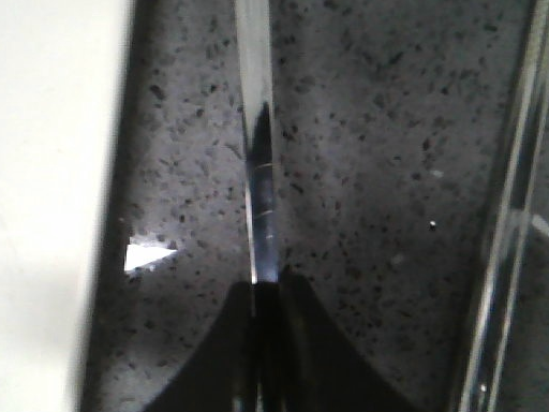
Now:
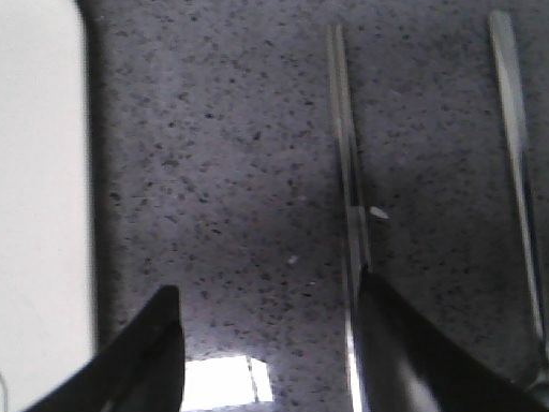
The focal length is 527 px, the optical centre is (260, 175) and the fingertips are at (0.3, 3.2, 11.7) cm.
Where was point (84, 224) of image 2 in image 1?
[106, 127]
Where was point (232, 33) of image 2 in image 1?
out of view
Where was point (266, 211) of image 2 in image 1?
[378, 179]
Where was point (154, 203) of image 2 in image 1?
[215, 119]
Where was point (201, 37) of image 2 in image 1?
out of view
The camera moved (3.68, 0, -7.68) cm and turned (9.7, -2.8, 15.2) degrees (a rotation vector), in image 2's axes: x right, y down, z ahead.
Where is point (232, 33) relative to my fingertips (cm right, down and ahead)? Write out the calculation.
In image 1: out of view, so can't triangulate
Depth by eye ≈ 22.0 cm
Right of the camera = (x - centre x) × depth / focal length = (232 - 260) × 22.0 / 527 = -1.2 cm
Down from the camera = (y - centre y) × depth / focal length = (33 - 175) × 22.0 / 527 = -5.9 cm
From the fingertips = (right, down, depth) - fingertips = (-1.2, -5.9, 22.0) - (0.3, 3.2, 11.7) = (-1.5, -9.1, 10.3) cm
Is that point where the fingertips would close? no
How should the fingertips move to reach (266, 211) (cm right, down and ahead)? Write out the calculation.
In image 1: (378, 179)
Lens distortion: small
Corrected for the turn = (378, 179) rotated by (-9.7, 2.8, -15.2) degrees = (415, 233)
Disparity in x = 415 - 266 = 149 px
Pixels from centre = 415 - 260 = 155 px
Depth = (focal length × move right - pixels from centre × move ahead) / disparity = (527 × 3.68 - 155 × (-7.68)) / 149 = (1939.36 - (-1190.4)) / 149 = 3129.76 / 149 = 21.0 cm
Right of the camera = (x - centre x) × depth / focal length = (266 - 260) × 21.0 / 527 = 0.2 cm
Down from the camera = (y - centre y) × depth / focal length = (211 - 175) × 21.0 / 527 = 1.4 cm
From the fingertips = (right, down, depth) - fingertips = (0.2, 1.4, 21.0) - (0.3, 3.2, 11.7) = (-0.1, -1.8, 9.3) cm
Is that point where the fingertips would close? no
